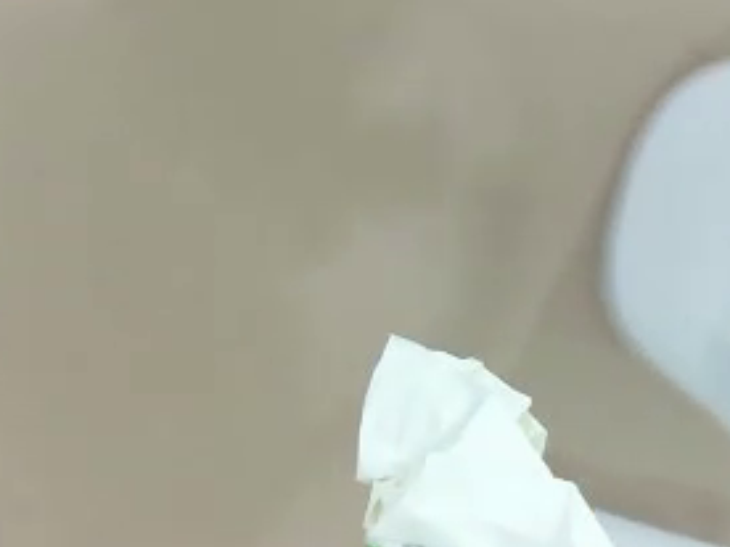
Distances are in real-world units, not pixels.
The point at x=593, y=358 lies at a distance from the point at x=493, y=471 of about twenty-five centimetres.
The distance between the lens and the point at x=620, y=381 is thirty-seven centimetres.
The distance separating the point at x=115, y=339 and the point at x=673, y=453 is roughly twenty-three centimetres.
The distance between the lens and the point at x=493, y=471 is thirteen centimetres.
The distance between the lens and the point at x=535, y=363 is thirty-six centimetres.
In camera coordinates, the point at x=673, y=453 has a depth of thirty-nine centimetres.
